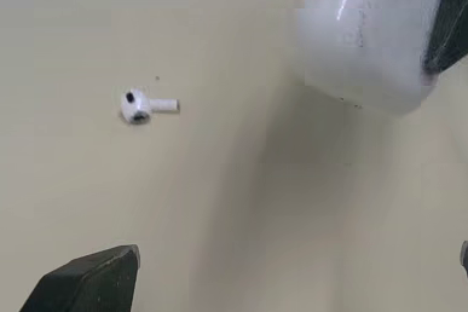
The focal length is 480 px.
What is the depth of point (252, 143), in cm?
23.8
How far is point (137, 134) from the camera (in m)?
0.234
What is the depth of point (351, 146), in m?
0.243
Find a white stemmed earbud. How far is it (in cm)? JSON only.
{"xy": [138, 107], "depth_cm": 23.4}
